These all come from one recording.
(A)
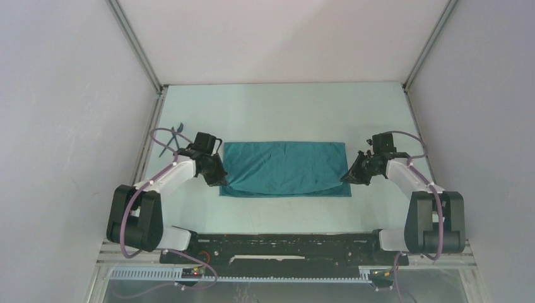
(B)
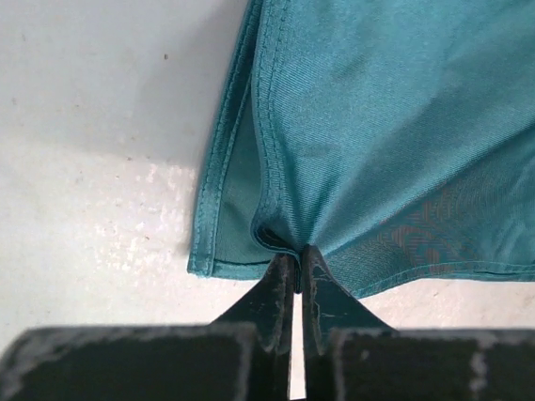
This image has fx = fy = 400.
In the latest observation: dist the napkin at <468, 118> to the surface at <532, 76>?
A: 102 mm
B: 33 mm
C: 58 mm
B
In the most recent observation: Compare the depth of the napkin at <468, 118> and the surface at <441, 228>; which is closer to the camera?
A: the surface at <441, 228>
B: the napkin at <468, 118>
B
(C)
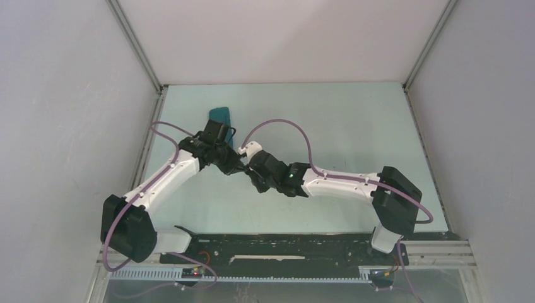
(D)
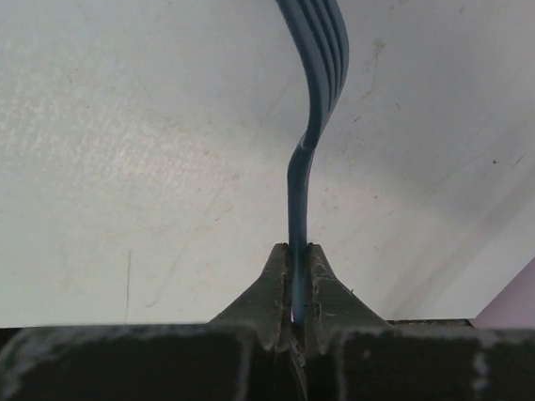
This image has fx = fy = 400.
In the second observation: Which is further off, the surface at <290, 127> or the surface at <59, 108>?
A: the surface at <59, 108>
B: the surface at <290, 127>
B
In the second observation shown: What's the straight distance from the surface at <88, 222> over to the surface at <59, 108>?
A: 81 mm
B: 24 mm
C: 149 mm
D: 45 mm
D
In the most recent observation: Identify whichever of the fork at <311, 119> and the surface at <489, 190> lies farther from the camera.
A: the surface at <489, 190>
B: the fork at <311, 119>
A
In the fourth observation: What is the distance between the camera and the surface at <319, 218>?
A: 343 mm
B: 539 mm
A
